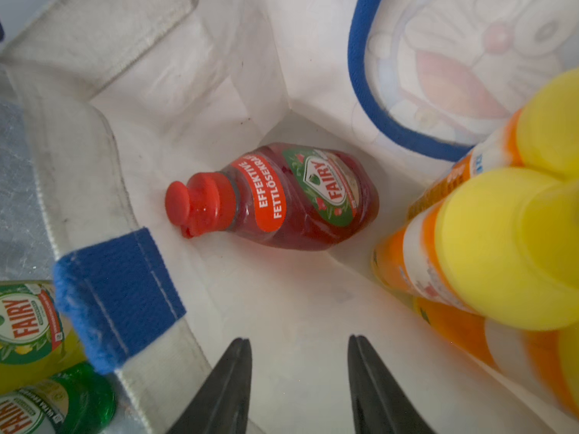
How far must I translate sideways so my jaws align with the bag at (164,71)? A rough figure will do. 3 in left
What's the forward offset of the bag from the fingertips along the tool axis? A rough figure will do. roughly 3 in
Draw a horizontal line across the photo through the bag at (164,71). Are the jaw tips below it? yes
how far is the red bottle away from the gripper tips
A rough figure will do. roughly 4 in
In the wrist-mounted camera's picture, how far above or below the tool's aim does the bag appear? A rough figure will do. 3 in up
